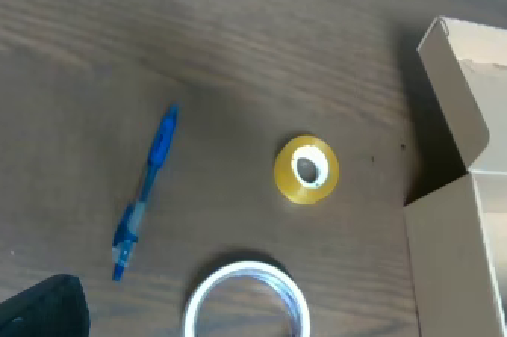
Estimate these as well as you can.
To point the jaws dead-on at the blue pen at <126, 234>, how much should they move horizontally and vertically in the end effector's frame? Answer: 131 mm to the left and 152 mm down
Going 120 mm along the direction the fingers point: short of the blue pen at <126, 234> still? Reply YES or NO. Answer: YES
